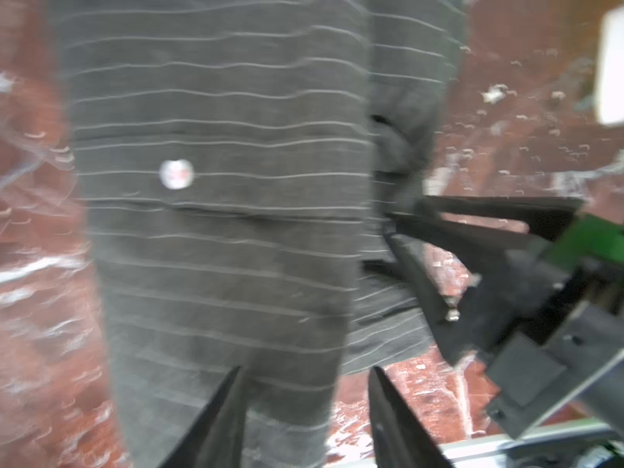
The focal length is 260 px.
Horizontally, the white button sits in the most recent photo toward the left.
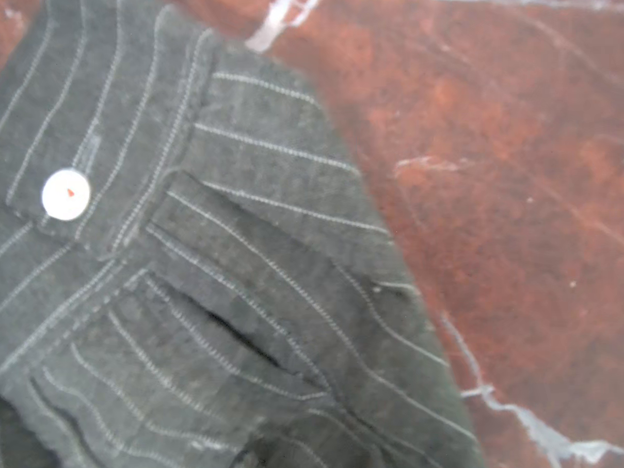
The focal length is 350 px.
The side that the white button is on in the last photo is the left.
